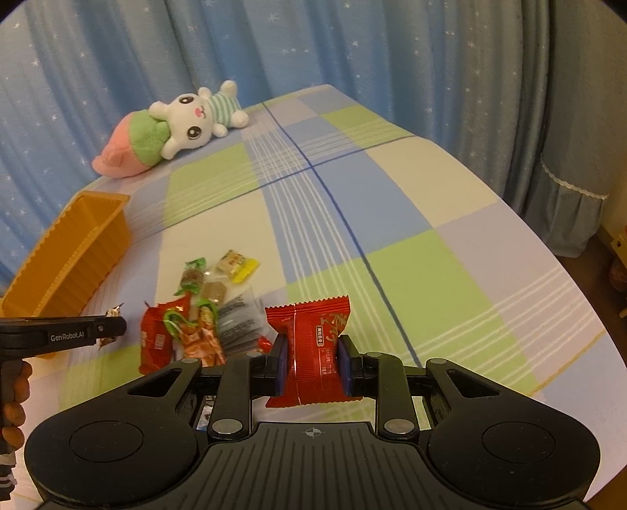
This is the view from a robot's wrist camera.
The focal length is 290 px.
What is the depth value of the red snack packet located at 314,349 (millimeters)? A rough figure will do. Leave out the unit.
133
Could you check if the spot at 171,85 is closer to the camera than 200mm? Yes or no?
no
distance from camera to the spot at 147,350 (millimeters)? A rough figure will do. Leave out the unit.
210
quick q: the spot at 300,352 farther from cam than the spot at 138,155? Yes or no?
no
depth from camera for the spot at 444,38
[millimeters] A rough figure will do. Leave out the unit.
641
